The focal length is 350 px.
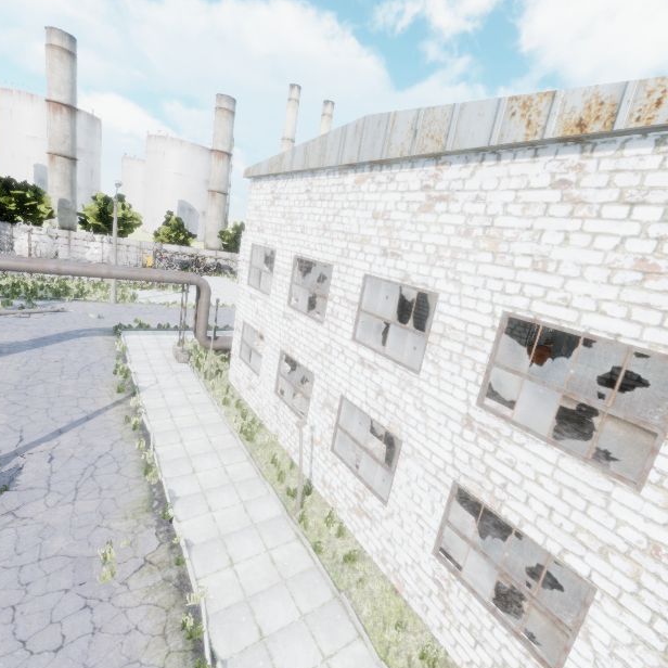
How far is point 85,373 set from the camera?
18.0 m

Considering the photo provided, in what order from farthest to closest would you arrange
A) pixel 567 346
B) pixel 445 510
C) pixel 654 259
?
pixel 567 346 → pixel 445 510 → pixel 654 259

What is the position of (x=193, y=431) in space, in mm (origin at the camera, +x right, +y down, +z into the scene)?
(-5911, 4080, 14781)

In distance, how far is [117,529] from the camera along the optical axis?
32.0 ft

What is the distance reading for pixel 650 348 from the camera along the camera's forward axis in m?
5.13

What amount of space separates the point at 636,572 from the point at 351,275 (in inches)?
347

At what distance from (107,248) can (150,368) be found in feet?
90.7

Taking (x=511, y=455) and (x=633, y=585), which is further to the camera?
(x=511, y=455)

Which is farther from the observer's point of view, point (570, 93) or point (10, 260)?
point (10, 260)

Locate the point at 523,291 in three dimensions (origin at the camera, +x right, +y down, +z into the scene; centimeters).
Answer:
(365, -83, 663)

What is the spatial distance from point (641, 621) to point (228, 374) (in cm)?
1916

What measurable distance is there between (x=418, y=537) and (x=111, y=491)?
9.31 m

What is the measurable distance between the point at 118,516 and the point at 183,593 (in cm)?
327

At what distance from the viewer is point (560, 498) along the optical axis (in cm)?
616

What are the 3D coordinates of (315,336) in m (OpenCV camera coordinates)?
(-0.68, 0.09, 12.65)

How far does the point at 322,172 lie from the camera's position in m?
12.2

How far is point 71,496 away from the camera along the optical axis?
10.6 m

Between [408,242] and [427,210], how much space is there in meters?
0.91

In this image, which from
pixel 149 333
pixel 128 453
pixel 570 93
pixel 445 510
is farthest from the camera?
pixel 149 333

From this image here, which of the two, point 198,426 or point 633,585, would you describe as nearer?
point 633,585

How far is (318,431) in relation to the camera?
12512 mm

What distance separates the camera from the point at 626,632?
214 inches

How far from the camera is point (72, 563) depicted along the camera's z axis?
866 cm
